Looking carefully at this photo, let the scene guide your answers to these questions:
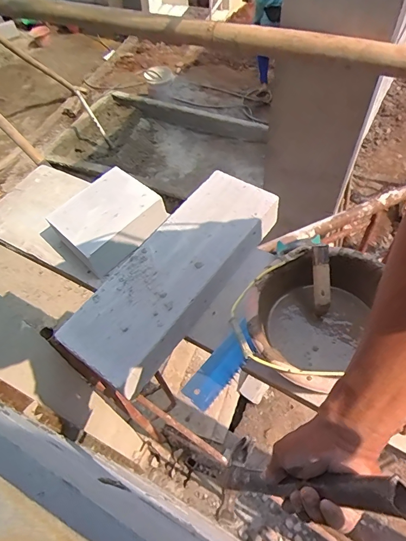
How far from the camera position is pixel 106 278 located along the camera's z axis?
0.92 metres

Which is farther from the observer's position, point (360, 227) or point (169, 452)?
point (169, 452)

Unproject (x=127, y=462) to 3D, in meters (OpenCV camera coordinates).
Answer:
(-0.309, 0.785, 1.508)

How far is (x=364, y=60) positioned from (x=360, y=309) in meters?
0.63

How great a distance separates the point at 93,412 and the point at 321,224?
911 mm

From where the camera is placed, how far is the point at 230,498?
0.47 metres

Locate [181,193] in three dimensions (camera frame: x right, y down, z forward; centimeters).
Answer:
(-17.1, -60.1, 287.0)

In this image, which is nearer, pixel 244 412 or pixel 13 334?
pixel 13 334

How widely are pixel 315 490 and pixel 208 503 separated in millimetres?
1783

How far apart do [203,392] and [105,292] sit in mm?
295

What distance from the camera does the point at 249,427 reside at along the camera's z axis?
206.5cm

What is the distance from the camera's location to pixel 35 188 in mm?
1057

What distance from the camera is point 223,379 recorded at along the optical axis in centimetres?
76.9

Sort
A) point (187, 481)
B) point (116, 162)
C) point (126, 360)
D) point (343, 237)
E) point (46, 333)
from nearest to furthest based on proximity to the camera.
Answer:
point (126, 360) → point (46, 333) → point (343, 237) → point (187, 481) → point (116, 162)

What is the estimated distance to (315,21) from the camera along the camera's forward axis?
3.041 ft

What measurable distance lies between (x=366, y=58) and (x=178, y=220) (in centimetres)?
61.3

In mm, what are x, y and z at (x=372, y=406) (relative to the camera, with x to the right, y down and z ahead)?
(141, 113, 308)

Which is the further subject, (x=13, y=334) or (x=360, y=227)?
(x=360, y=227)

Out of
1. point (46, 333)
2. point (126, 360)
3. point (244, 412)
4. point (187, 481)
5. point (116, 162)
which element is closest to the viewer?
point (126, 360)

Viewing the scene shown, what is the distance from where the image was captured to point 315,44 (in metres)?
0.93

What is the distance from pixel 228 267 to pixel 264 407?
1530mm

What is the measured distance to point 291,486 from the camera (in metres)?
0.35

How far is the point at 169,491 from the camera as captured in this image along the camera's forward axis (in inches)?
73.06
